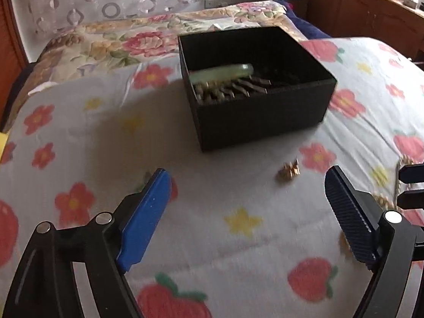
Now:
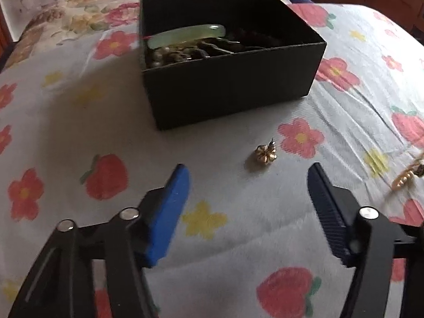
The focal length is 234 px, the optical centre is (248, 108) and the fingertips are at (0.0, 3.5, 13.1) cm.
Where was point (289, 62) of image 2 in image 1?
[308, 98]
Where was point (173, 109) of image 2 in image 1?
[216, 135]
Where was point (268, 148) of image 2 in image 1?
[293, 165]
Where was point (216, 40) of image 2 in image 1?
[250, 79]
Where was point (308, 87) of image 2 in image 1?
[322, 116]
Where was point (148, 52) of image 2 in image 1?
[190, 87]
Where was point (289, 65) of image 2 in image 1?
[308, 101]
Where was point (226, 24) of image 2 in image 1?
[253, 62]
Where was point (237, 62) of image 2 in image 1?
[269, 99]
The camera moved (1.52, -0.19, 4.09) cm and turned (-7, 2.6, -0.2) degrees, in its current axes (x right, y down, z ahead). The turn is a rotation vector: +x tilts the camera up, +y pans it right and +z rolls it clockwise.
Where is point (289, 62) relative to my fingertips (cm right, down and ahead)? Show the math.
Same point in image 1: (308, 98)
Lens distortion: small
Corrected for the turn = (308, 98) rotated by (7, -2.6, 0.2) degrees = (298, 70)
Parallax in x = 298 - 289 = 9 px, too small to triangulate
Depth ~ 15.7 cm
Right of the camera = (x - centre x) * depth / focal length = (289 - 248) * 15.7 / 234 = 2.8 cm
Down from the camera = (y - centre y) * depth / focal length = (62 - 108) * 15.7 / 234 = -3.1 cm
From the fingertips = (right, down, depth) - fingertips = (2.8, -3.1, 15.7) - (0.0, 3.5, 13.1) = (2.8, -6.6, 2.6) cm
Would the fingertips close on that exact spot? no
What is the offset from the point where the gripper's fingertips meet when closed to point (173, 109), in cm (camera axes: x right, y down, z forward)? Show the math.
Same point in image 1: (216, 135)
Lens distortion: too large to triangulate
Depth ~ 14.8 cm
Right of the camera ~ -4.9 cm
Down from the camera ~ 0.1 cm
From the fingertips = (right, down, depth) - fingertips = (-4.9, 0.1, 14.8) - (0.0, 3.5, 13.1) = (-4.9, -3.4, 1.7) cm
Would the fingertips close on that exact spot? no
